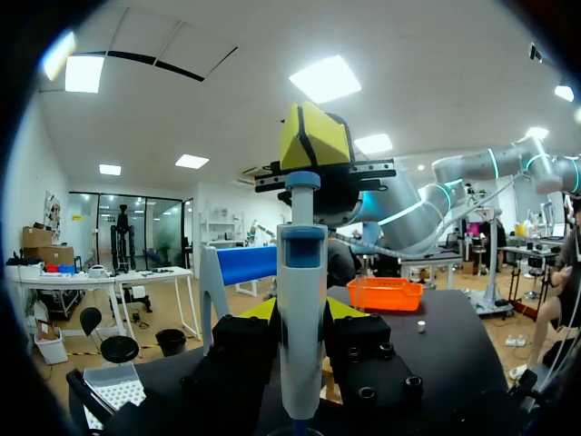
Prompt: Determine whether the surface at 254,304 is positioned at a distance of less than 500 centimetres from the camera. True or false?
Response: true

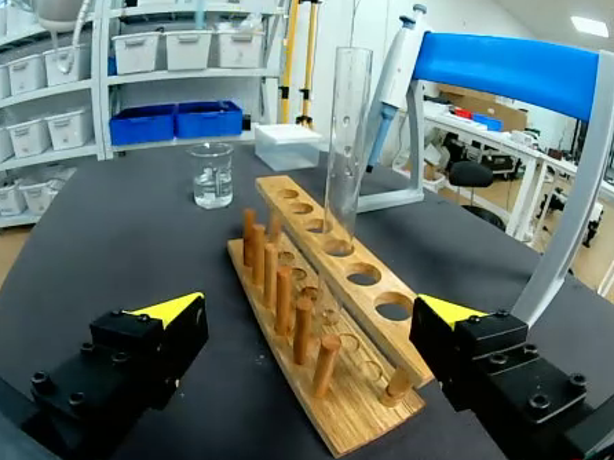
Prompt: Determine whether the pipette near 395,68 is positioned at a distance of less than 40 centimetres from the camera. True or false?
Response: true

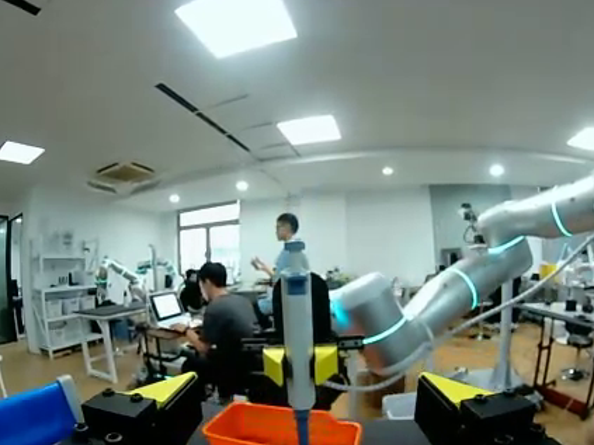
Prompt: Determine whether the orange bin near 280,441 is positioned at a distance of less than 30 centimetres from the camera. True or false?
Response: false

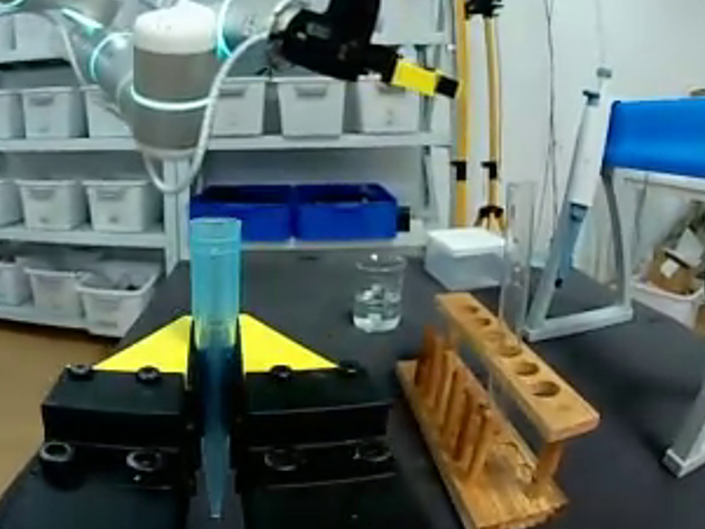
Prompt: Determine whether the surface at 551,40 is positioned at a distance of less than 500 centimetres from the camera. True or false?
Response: true

